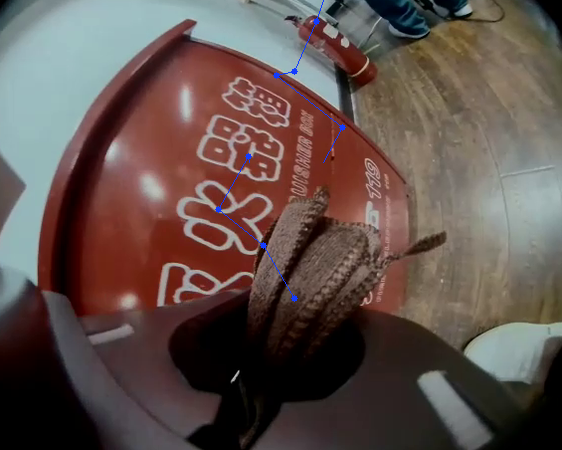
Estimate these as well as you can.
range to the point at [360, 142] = 203 millimeters.
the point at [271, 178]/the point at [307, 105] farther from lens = The point at [307, 105].
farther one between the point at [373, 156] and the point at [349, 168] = The point at [373, 156].
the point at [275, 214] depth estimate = 119 millimeters.
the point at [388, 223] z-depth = 225 millimeters.
